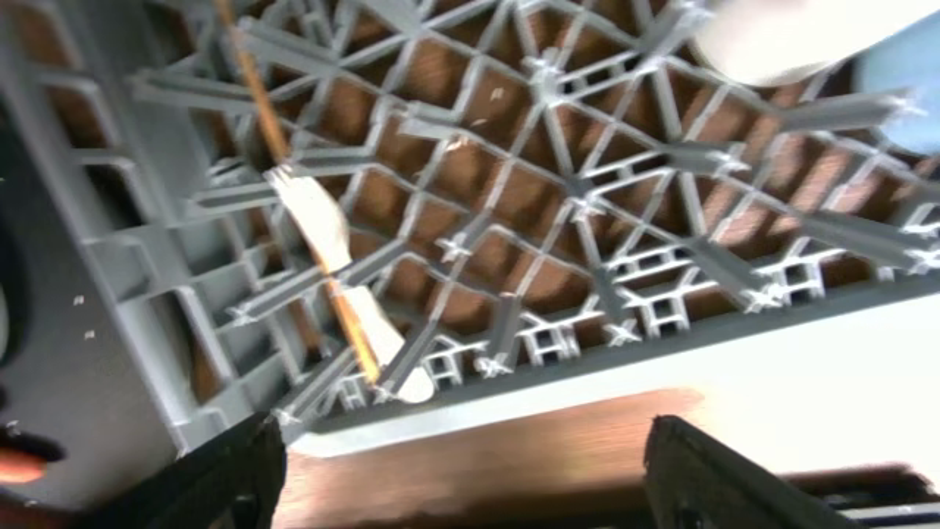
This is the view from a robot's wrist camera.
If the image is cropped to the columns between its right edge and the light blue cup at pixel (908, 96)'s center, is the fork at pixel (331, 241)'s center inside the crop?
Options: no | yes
no
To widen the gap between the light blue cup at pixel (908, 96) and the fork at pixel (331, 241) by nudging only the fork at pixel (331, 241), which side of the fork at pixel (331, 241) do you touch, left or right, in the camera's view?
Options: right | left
right
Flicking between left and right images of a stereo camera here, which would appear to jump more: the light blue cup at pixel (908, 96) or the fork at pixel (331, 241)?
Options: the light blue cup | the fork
the light blue cup
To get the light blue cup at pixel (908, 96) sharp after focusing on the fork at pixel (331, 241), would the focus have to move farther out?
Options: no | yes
no
